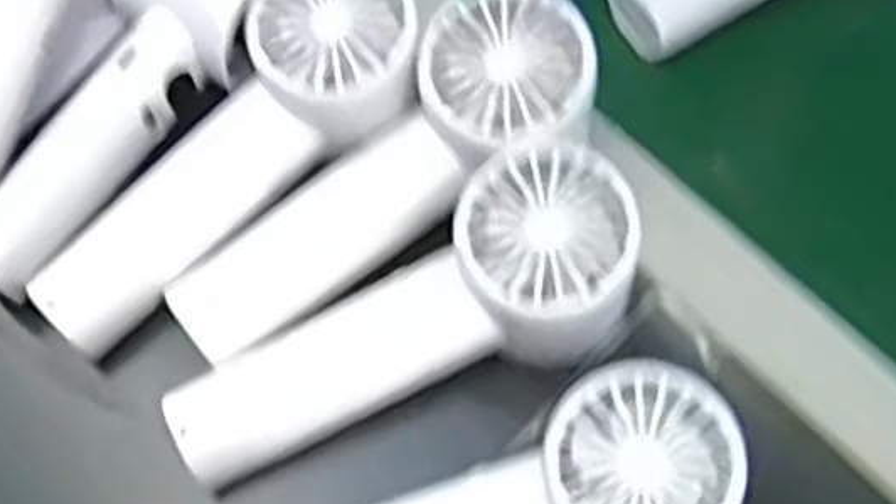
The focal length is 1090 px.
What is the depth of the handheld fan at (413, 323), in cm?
35.0
